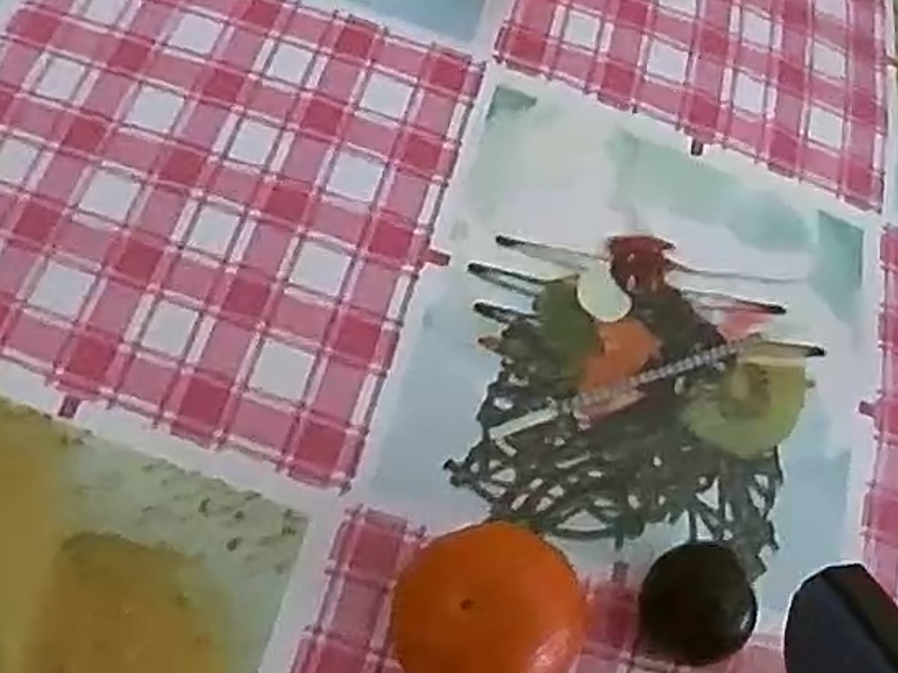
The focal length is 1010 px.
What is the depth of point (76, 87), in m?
0.245
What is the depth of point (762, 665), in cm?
20.4
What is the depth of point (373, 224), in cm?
24.0
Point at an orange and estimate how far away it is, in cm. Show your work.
Location: (491, 606)
Endpoints: (391, 616), (586, 616)
Apparent size = 586 - 391 = 195 px
Actual size ≈ 3.6 cm
Depth = focal length * actual size / apparent size = 1010 * 3.6 / 195 = 18.6 cm
